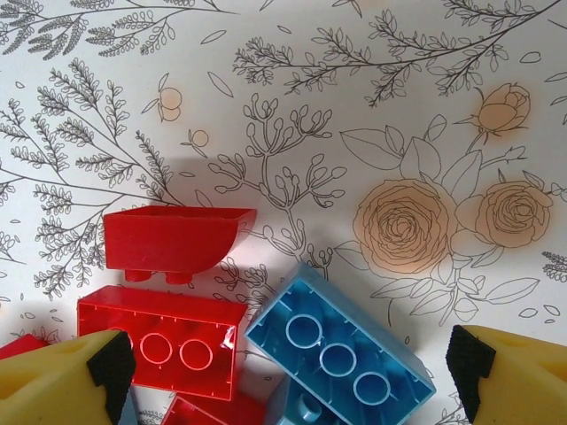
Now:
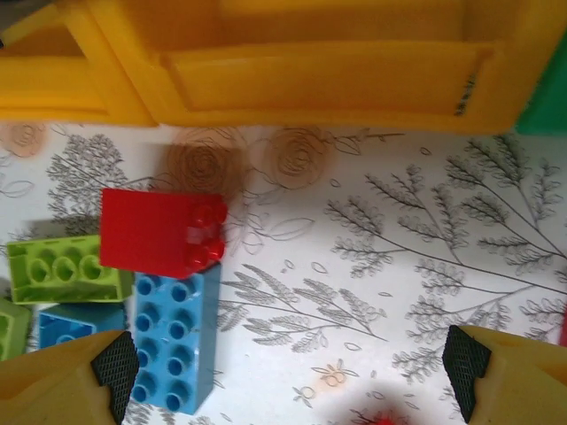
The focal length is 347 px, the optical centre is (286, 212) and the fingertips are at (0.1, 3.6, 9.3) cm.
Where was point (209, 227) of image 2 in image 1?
out of view
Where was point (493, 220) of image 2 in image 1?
[83, 141]
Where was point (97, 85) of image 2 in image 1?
out of view
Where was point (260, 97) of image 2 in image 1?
out of view
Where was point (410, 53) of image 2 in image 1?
out of view
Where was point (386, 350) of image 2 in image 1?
[27, 272]
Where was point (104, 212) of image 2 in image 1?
out of view
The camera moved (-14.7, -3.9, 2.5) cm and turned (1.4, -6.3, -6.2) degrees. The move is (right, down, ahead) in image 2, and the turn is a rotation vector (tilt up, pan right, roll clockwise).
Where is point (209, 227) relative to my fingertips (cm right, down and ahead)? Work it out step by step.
In image 1: out of view, so can't triangulate
Depth ≈ 14.4 cm
Right of the camera = (x − centre x) × depth ÷ focal length = (209 − 286) × 14.4 ÷ 347 = -3.2 cm
Down from the camera = (y − centre y) × depth ÷ focal length = (227 − 212) × 14.4 ÷ 347 = 0.6 cm
Offset = (right, down, depth) − fingertips = (-3.2, 0.6, 14.4) − (0.1, 3.6, 9.3) = (-3.3, -3.0, 5.1) cm
Is that point where the fingertips would close? no
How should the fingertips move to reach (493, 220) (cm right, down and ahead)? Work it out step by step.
In image 1: (83, 141)
Lens distortion: small
With the camera's turn undone = (83, 141) rotated by (-1.4, 6.3, 6.2) degrees = (140, 135)
Shift in x = 140 − 493 = -353 px
Pixels from centre = 140 − 286 = -146 px
Depth = (focal length × move right − pixels from centre × move ahead) ÷ shift = (347 × (-14.7) − (-146) × 2.5) ÷ (-353) = (-5100.9 − (-365)) ÷ (-353) = -4735.9 ÷ (-353) = 13.4 cm
Right of the camera = (x − centre x) × depth ÷ focal length = (493 − 286) × 13.4 ÷ 347 = 8.0 cm
Down from the camera = (y − centre y) × depth ÷ focal length = (220 − 212) × 13.4 ÷ 347 = 0.3 cm
Offset = (right, down, depth) − fingertips = (8.0, 0.3, 13.4) − (0.1, 3.6, 9.3) = (7.9, -3.3, 4.1) cm
Is that point where the fingertips would close? no
